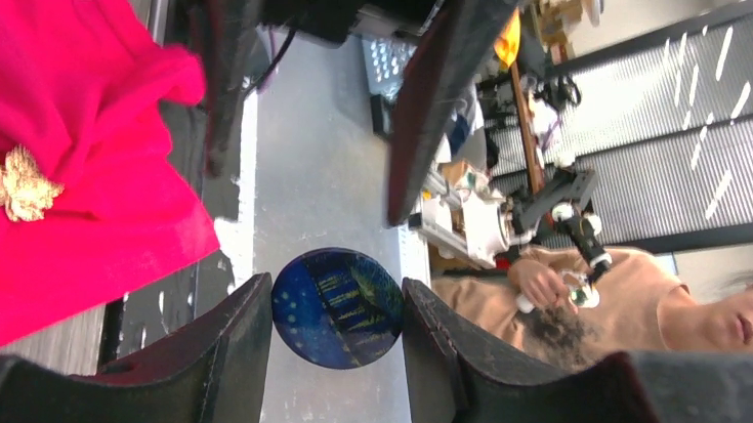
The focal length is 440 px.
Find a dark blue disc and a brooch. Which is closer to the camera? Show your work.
Dark blue disc: pixel (337, 312), depth ≈ 12.9 cm
Brooch: pixel (13, 183), depth ≈ 23.3 cm
Depths: 12.9 < 23.3
Closer: dark blue disc
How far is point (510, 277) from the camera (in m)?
1.06
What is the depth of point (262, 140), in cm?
48.3
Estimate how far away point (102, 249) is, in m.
0.30
